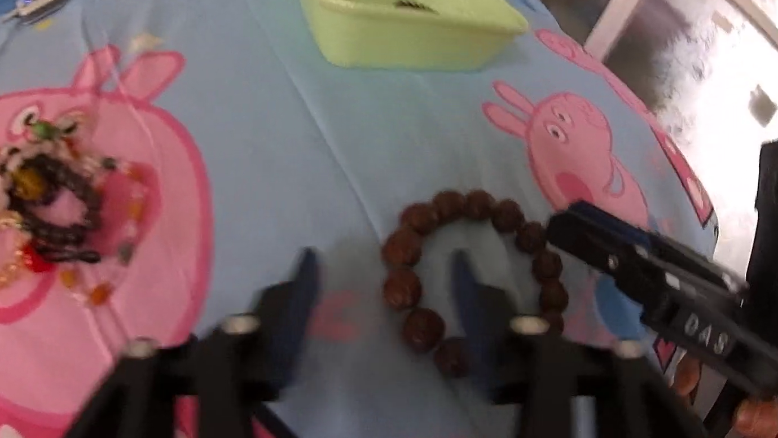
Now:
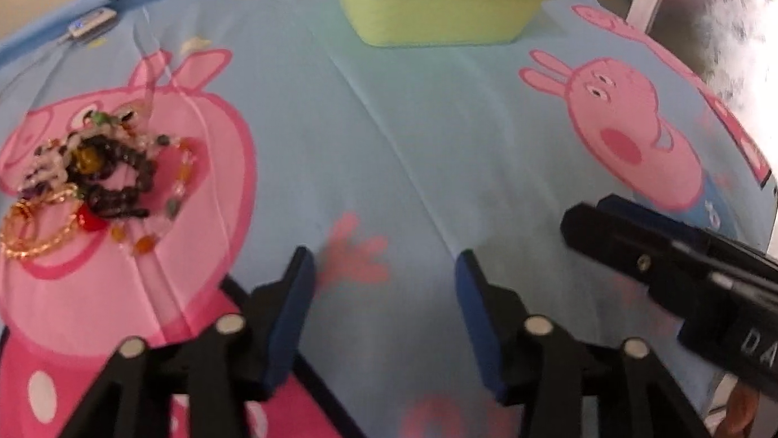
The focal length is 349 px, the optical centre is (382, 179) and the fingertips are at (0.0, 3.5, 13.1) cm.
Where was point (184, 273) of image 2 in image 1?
[145, 330]
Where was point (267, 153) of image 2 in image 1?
[223, 189]
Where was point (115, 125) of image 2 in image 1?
[58, 140]
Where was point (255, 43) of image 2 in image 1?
[211, 48]
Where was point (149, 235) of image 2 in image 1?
[103, 283]
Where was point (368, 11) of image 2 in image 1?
[336, 29]
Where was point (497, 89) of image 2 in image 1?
[455, 127]
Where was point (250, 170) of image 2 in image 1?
[206, 209]
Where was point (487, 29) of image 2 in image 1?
[454, 57]
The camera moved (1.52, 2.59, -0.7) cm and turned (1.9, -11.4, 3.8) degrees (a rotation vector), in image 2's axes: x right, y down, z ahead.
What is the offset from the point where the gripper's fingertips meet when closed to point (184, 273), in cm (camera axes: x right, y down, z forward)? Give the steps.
Same point in image 1: (145, 330)
Lens distortion: too large to triangulate
Depth: about 11.4 cm
Right of the camera: about -7.6 cm
Down from the camera: about 3.6 cm
From the fingertips = (right, down, depth) - fingertips = (-7.6, 3.6, 11.4) - (0.0, 3.5, 13.1) = (-7.6, 0.1, -1.7) cm
Would the fingertips close on that exact spot? no
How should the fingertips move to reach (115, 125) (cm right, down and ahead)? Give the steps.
Same point in image 1: (58, 140)
Lens distortion: too large to triangulate
Depth: about 15.6 cm
Right of the camera: about -15.4 cm
Down from the camera: about -3.1 cm
From the fingertips = (right, down, depth) - fingertips = (-15.4, -3.1, 15.6) - (0.0, 3.5, 13.1) = (-15.4, -6.6, 2.5) cm
Would the fingertips close on that exact spot? no
